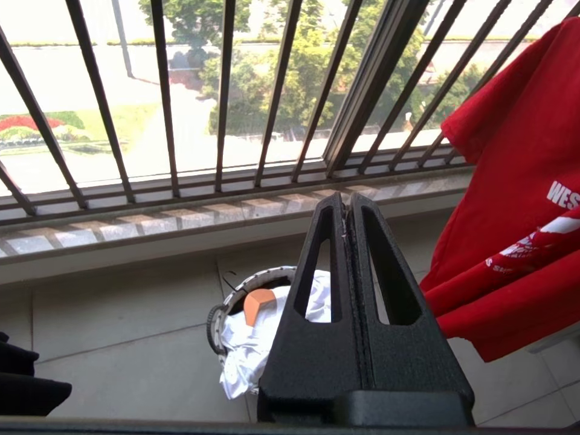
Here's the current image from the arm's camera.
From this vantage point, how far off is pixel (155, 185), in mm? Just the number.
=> 1155
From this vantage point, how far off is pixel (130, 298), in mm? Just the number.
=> 1319
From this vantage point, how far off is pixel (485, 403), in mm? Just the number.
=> 1435
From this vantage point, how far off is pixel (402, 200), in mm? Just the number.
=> 1452
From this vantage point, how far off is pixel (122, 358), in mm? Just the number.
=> 1236
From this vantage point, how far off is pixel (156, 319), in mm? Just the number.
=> 1308
